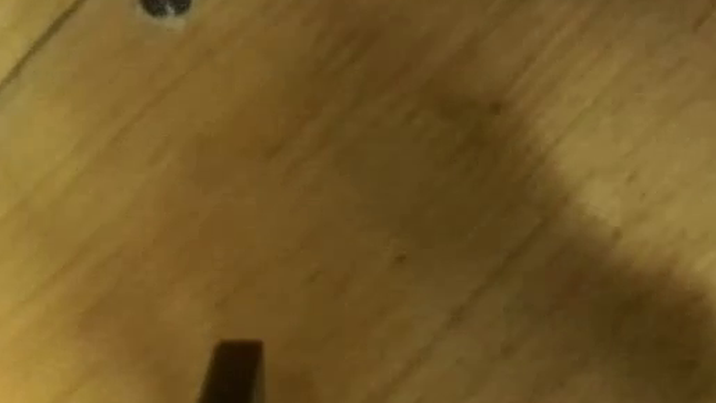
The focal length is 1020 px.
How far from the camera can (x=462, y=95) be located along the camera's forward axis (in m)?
0.161

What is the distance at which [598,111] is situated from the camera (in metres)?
0.162

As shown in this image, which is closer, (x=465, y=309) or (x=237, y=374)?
(x=237, y=374)

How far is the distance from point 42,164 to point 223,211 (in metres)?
0.029

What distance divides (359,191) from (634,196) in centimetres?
4.4

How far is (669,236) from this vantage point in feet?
0.542

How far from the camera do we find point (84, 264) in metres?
0.162

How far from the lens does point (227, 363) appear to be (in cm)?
14.5

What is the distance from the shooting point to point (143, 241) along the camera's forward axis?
162 millimetres

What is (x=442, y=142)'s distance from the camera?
16.2 cm

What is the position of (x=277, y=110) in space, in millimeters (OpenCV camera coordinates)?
(-13, -14, 160)

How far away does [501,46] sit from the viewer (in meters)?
0.160

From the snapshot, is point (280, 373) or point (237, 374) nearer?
point (237, 374)

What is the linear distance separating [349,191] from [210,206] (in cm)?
2.2

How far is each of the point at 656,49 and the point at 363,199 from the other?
5.1 centimetres

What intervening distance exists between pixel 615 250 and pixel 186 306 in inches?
2.74

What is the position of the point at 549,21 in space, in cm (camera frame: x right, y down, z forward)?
(3.0, -2.8, 16.0)

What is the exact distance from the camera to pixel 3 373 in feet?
0.538

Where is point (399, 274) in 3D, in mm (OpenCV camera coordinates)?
(7, 12, 164)

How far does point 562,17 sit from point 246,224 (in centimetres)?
5.9
